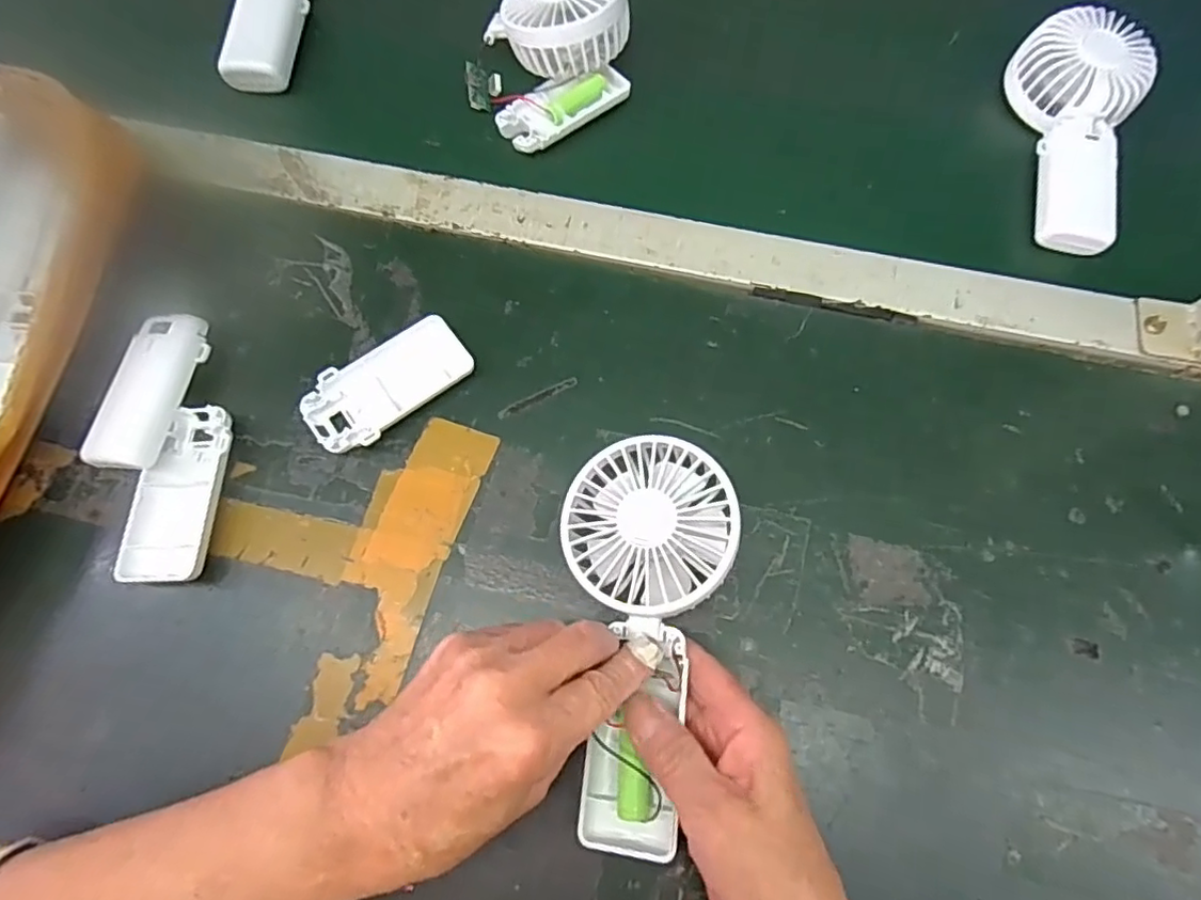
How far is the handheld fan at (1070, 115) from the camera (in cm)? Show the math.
Endpoints: (1101, 5), (1042, 247)
Real size ≈ 17.1 cm
Size in the image = √((1101 − 1042)² + (247 − 5)²) = 249 px
Focal length ≈ 640 px
Distance = focal length × real size ÷ size in the image = 640 × 17.1 ÷ 249 = 44.0 cm
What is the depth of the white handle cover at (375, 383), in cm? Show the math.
Endpoints: (312, 434), (455, 333)
Real size ≈ 10.5 cm
Size in the image = √((455 − 312)² + (434 − 333)²) = 175 px
Distance = focal length × real size ÷ size in the image = 640 × 10.5 ÷ 175 = 38.4 cm
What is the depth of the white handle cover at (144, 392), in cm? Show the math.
Endpoints: (187, 314), (110, 467)
Real size ≈ 9.9 cm
Size in the image = √((187 − 110)² + (467 − 314)²) = 171 px
Distance = focal length × real size ÷ size in the image = 640 × 9.9 ÷ 171 = 37.1 cm
